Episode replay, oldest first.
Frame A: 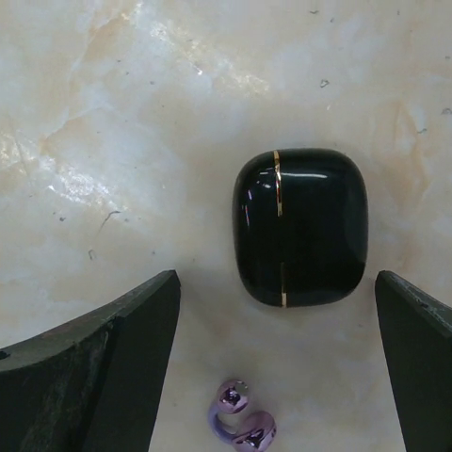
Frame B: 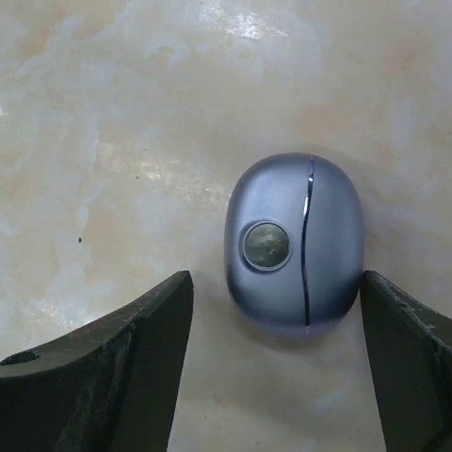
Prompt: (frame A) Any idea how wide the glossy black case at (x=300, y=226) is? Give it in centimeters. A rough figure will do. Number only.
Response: 4

